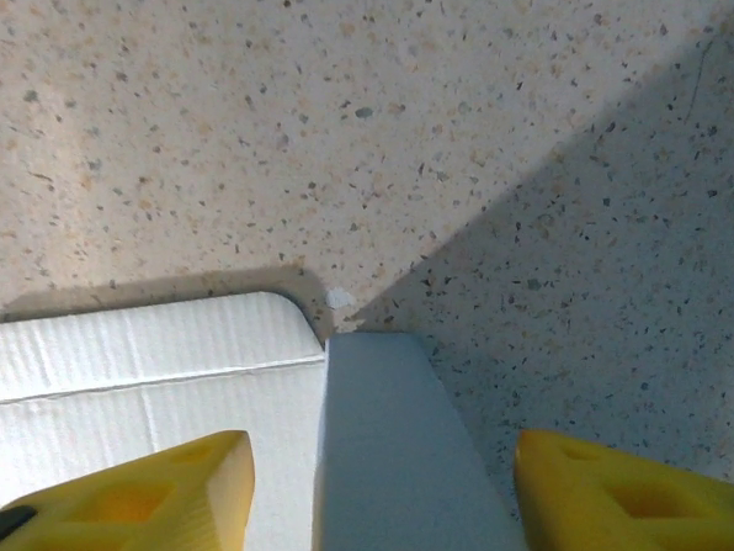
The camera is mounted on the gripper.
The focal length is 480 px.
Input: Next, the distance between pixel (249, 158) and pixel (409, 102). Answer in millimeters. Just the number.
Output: 56
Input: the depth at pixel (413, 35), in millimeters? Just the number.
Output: 157
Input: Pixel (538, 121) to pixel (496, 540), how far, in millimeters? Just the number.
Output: 137
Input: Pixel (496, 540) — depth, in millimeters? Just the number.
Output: 71
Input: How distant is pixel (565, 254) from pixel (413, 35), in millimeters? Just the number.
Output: 93
